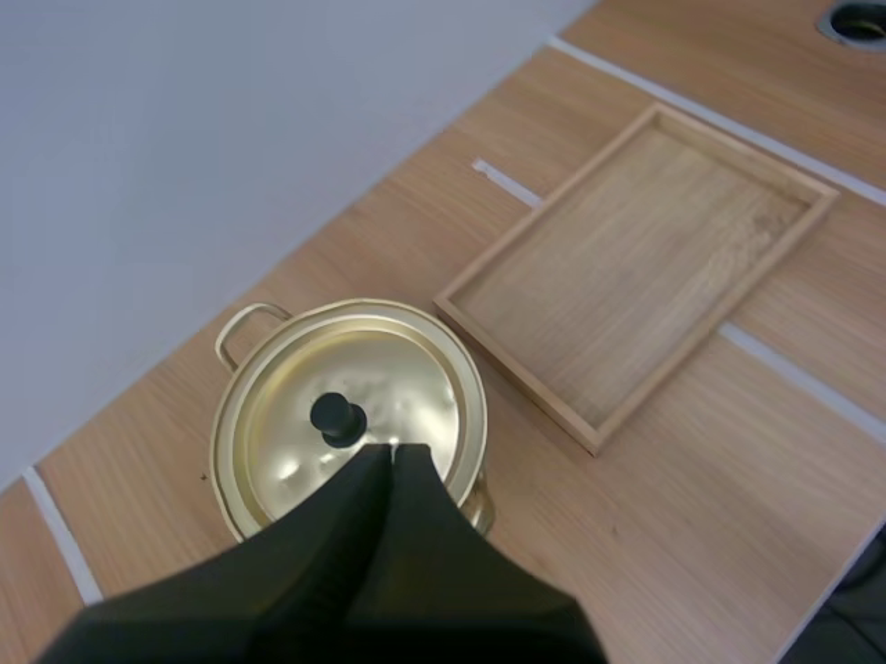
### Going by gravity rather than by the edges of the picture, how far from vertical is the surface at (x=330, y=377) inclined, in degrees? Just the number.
80

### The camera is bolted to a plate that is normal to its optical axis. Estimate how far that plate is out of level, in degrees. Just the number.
29

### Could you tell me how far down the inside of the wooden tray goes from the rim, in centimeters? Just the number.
1.6

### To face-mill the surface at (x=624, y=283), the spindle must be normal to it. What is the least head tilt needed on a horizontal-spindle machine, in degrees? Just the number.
90

